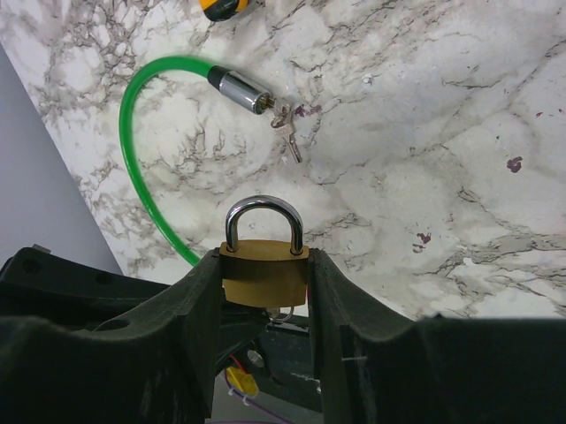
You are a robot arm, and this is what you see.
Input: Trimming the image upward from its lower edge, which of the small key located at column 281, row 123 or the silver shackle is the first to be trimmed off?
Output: the silver shackle
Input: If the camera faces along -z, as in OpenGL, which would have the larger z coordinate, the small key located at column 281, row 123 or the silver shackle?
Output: the silver shackle
